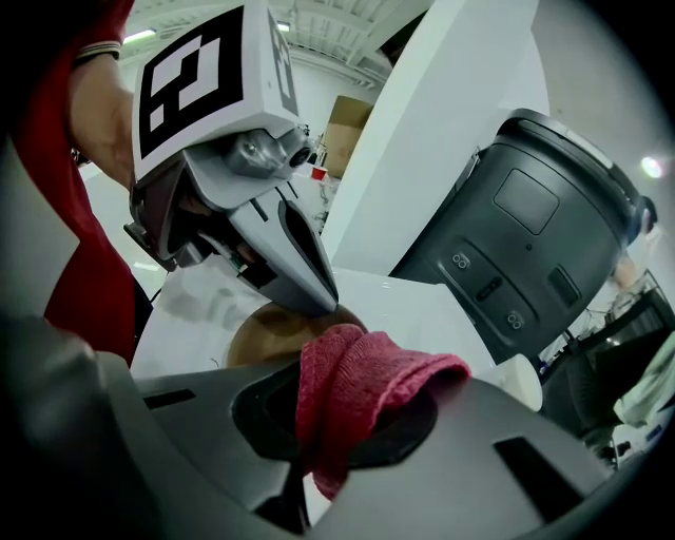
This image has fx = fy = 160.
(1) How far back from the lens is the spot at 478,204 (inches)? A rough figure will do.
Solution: It's 14 in away.
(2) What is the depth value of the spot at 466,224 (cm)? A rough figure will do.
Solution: About 39 cm.
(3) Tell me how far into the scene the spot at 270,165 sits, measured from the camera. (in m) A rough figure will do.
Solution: I'd say 0.07 m.
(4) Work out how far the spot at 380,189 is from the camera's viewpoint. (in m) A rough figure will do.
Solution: It's about 0.36 m away.
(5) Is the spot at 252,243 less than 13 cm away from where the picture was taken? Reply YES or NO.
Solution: YES.
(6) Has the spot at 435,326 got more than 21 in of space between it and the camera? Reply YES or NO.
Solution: NO.
